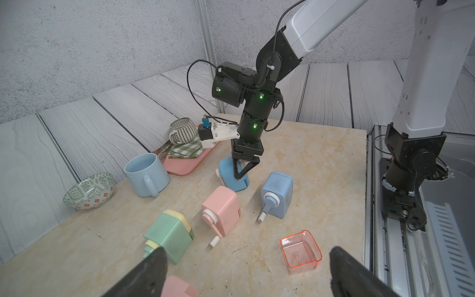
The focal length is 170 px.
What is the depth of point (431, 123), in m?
0.28
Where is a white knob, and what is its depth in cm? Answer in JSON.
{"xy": [215, 240], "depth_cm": 32.7}
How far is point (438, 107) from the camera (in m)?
0.26
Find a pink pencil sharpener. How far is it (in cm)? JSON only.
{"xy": [221, 208], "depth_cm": 32.0}
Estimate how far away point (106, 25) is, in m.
0.47
